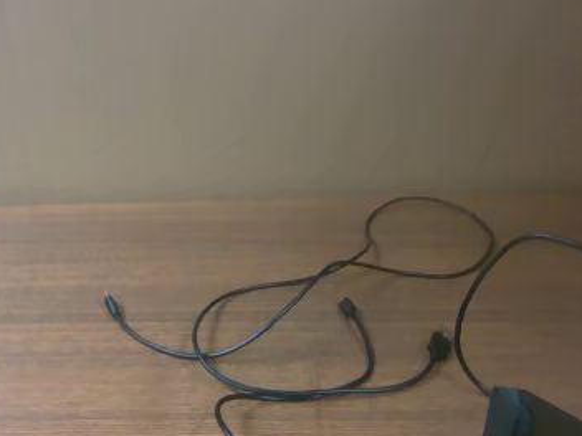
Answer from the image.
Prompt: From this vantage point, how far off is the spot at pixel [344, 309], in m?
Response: about 0.440 m

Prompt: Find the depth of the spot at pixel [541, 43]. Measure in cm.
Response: about 62.1 cm

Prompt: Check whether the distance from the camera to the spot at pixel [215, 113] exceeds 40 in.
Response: no

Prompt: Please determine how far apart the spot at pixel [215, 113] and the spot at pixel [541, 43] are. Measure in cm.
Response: about 37.1 cm

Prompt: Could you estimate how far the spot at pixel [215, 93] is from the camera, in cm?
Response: about 59.9 cm

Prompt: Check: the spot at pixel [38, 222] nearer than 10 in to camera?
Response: no

